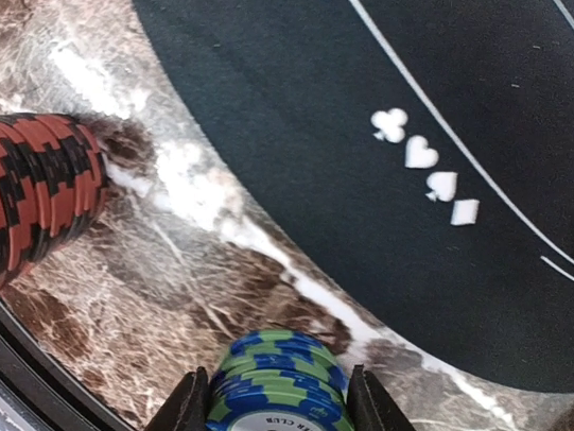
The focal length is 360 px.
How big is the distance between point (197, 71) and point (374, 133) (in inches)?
1.85

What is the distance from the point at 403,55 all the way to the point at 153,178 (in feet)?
0.242

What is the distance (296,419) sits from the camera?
0.069m

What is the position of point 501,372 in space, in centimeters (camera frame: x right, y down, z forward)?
(7.8, 5.7, 10.8)

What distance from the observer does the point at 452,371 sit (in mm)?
109

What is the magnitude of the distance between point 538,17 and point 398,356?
0.112m

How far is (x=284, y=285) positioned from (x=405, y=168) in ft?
0.151

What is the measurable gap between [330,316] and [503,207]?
0.060 meters

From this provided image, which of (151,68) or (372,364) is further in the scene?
(372,364)

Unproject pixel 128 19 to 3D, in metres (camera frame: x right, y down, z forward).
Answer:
(-0.043, -0.053, 0.083)

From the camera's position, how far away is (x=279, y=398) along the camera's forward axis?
0.248 feet

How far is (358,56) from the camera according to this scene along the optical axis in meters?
0.083

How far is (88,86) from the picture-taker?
3.46 inches

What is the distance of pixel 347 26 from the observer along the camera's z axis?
8.1 centimetres

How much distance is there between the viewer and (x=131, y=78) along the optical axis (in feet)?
0.286

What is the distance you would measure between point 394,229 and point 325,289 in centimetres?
2.6

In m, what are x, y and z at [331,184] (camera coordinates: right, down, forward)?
(0.011, -0.008, 0.092)

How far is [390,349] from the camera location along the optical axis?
107 millimetres

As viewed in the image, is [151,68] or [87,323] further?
[87,323]

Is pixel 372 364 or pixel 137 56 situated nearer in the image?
pixel 137 56

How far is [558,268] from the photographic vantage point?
3.80 inches
